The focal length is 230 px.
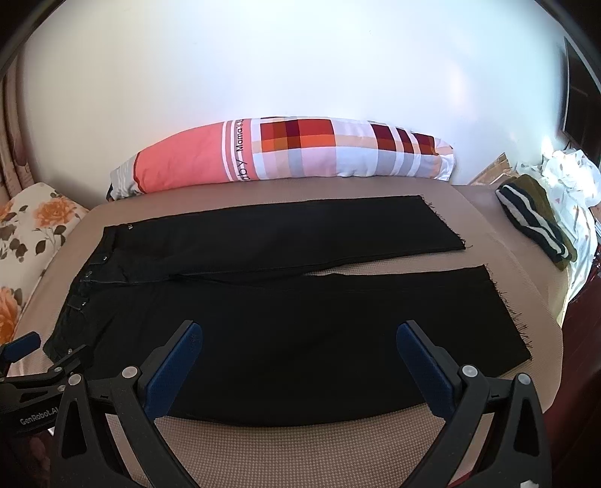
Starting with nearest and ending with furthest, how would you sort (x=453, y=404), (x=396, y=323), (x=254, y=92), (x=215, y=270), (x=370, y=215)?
(x=453, y=404) → (x=396, y=323) → (x=215, y=270) → (x=370, y=215) → (x=254, y=92)

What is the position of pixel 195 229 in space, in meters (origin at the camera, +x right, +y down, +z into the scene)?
(-0.192, -0.045, 0.396)

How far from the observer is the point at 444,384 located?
60mm

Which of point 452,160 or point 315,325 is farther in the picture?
point 452,160

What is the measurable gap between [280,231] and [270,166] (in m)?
0.212

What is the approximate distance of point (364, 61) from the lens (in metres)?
0.427

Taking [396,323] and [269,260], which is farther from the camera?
[269,260]

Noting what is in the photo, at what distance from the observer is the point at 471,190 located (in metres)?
0.577

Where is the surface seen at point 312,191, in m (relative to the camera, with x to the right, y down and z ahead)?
(0.029, -0.142, 0.508)

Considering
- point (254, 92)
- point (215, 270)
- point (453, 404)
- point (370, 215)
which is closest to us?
point (453, 404)

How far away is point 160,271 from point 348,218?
333mm

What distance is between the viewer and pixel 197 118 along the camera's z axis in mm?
507

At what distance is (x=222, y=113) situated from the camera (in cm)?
50.6

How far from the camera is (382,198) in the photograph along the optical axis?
47.1 cm

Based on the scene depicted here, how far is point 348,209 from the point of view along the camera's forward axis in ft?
1.423

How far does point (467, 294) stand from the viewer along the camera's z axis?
27.7 cm

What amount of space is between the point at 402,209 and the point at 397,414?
0.383 metres

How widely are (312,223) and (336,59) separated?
446 millimetres

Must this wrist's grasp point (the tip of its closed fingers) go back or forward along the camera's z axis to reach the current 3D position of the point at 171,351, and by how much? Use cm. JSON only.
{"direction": "back", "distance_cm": 5.1}

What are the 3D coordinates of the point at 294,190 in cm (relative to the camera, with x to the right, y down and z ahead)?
(-1.2, -14.5, 51.3)

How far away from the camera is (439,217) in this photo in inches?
17.06

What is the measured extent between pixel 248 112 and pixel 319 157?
0.230 metres

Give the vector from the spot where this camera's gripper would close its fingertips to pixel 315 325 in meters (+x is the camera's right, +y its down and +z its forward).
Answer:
(0.018, 0.046, 0.132)

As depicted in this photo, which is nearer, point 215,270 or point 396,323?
point 396,323

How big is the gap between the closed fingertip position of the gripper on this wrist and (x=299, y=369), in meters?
0.125

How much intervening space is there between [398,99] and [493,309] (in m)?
0.559

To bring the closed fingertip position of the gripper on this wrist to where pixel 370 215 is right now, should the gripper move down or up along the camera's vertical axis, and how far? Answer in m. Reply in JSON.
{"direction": "up", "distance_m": 0.110}
